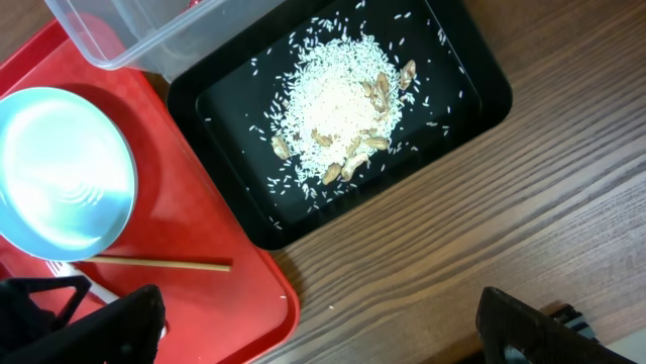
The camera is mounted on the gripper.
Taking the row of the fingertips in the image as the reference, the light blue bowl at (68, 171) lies above it.
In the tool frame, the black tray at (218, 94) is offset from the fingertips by 0.11m left, 0.01m up and 0.27m forward.
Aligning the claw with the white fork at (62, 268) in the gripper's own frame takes 0.30m left and 0.18m down.
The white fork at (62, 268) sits 0.42m from the gripper's fingertips.
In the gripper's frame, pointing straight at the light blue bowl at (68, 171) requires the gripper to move down.
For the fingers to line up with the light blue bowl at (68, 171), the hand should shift 0.28m left.
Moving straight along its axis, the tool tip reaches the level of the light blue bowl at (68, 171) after 0.25m.
